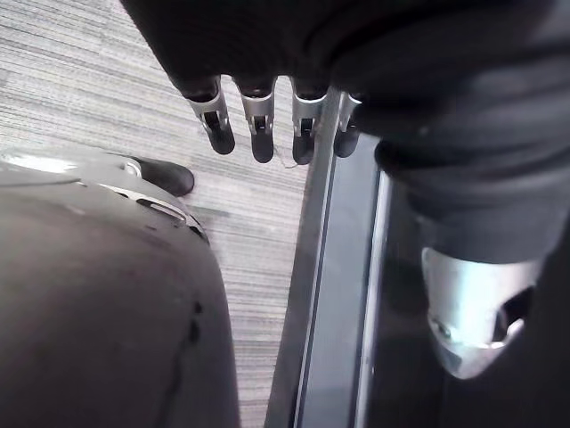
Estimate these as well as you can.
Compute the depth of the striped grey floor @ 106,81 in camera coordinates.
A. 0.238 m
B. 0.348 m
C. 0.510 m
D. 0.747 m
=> C. 0.510 m
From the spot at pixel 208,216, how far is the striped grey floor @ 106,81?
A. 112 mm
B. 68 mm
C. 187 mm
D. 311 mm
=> D. 311 mm
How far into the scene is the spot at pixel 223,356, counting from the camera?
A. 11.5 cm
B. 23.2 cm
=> A. 11.5 cm
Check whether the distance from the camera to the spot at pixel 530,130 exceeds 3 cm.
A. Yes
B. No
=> A. Yes
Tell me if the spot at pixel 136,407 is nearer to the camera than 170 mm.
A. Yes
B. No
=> A. Yes
